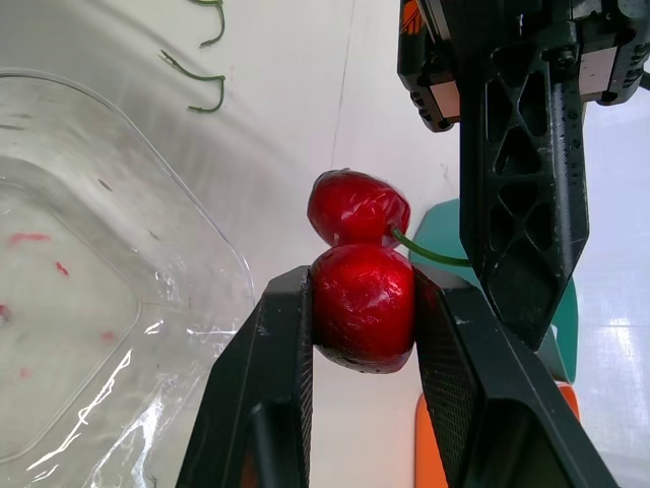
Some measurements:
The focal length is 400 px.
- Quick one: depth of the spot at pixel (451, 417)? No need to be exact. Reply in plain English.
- Looking through the camera, the spot at pixel (451, 417) is about 0.07 m away.
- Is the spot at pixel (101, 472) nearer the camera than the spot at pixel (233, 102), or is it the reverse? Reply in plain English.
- Comparing the spot at pixel (101, 472) and the spot at pixel (233, 102), the smaller distance from the camera belongs to the spot at pixel (101, 472).
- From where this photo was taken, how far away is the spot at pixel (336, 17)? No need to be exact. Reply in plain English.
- From where the picture was taken, the spot at pixel (336, 17) is about 0.43 m away.
